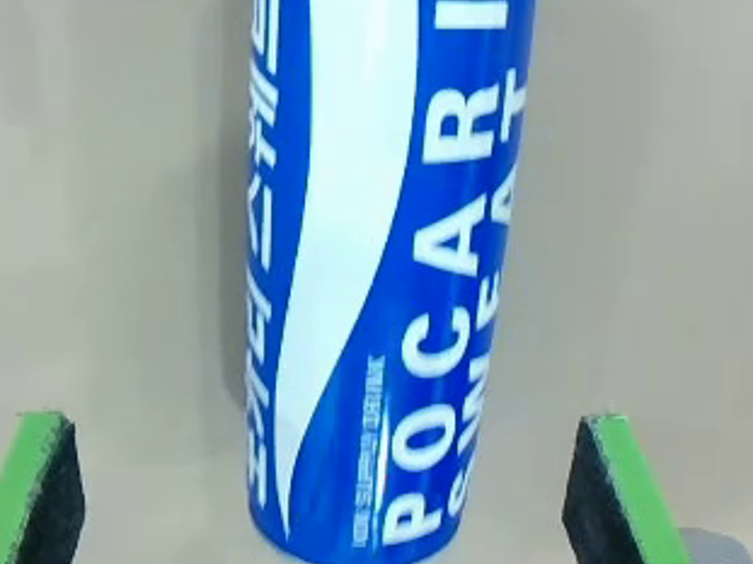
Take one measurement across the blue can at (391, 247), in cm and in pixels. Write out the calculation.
True size ≈ 4.8 cm
Edges: (247, 237), (503, 256)
Size in the image = √((503 − 247)² + (256 − 237)²) = 257 px
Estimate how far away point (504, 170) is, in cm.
15.5
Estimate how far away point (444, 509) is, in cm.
18.0
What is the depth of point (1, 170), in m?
0.184
